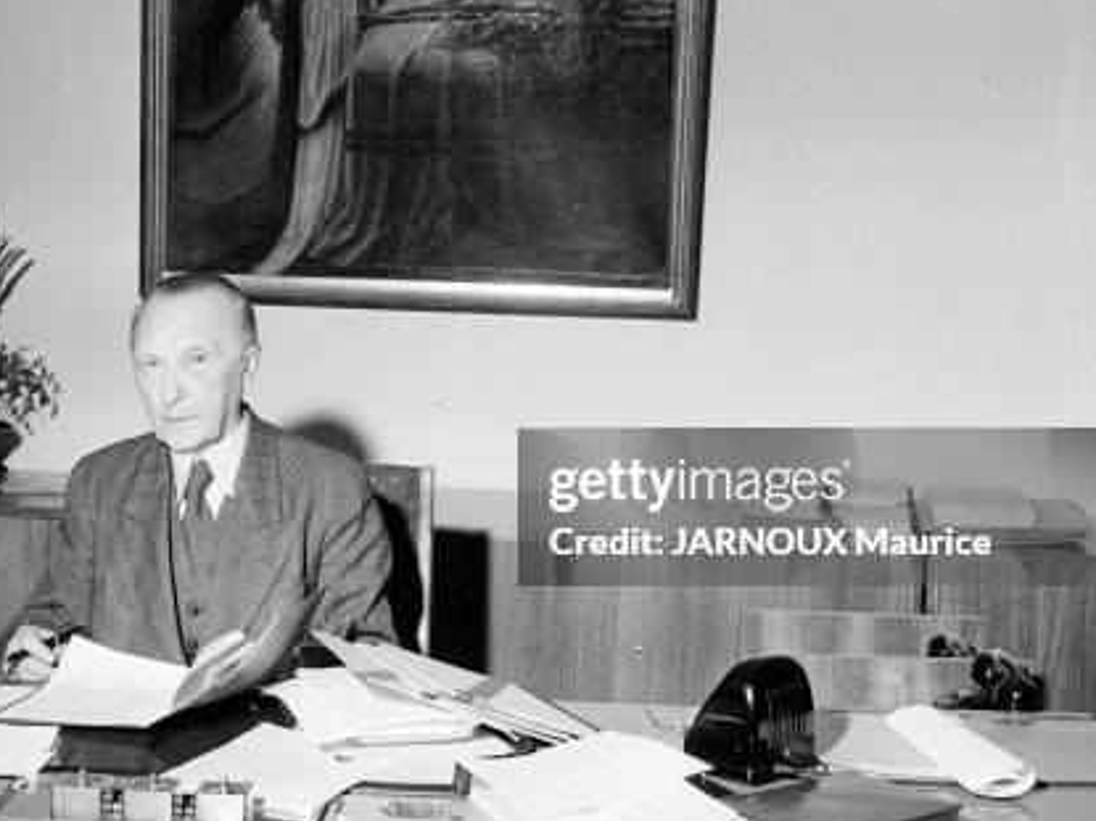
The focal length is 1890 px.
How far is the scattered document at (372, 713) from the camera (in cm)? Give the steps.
Opposite edges: (295, 727), (473, 718)
Physical size parallel to the image plane ≈ 22.0 cm
Size in the image = √((473 - 295)² + (727 - 718)²) = 178 px
Depth = focal length · physical size / size in the image = 1890 · 22.0 / 178 = 233.6 cm
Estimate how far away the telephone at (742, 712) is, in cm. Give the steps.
Opposite edges: (683, 735), (816, 735)
Physical size parallel to the image plane ≈ 15.8 cm
Size in the image = 816 - 683 = 133 px
Depth = focal length · physical size / size in the image = 1890 · 15.8 / 133 = 224.5 cm
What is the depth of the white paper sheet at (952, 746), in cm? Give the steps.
Opposite edges: (896, 709), (1024, 795)
Physical size parallel to the image plane ≈ 19.0 cm
Size in the image = √((1024 - 896)² + (795 - 709)²) = 154 px
Depth = focal length · physical size / size in the image = 1890 · 19.0 / 154 = 233.2 cm
